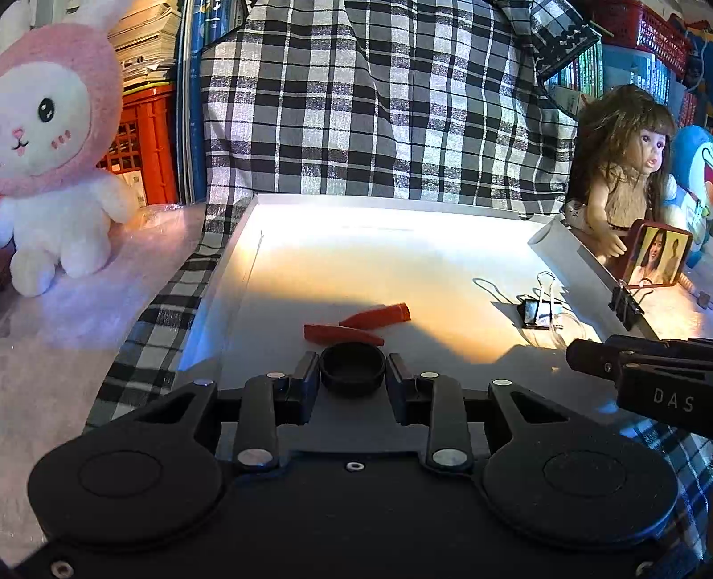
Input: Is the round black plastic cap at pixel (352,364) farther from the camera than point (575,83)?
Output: Nope.
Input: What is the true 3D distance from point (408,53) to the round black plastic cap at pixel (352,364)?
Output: ~28 cm.
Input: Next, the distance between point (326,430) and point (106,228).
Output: ~26 cm.
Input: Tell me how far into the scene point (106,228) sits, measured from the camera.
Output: ~24 cm.
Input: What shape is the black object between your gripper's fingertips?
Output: It is round, like a short cylinder.
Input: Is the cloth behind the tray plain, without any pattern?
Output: No, it has a plaid pattern.
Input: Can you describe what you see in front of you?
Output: A black gripper is at the edge of a white tray holding a black round object, two red pieces and a binder clip, with plaid cloth, a plush toy and a doll around it.
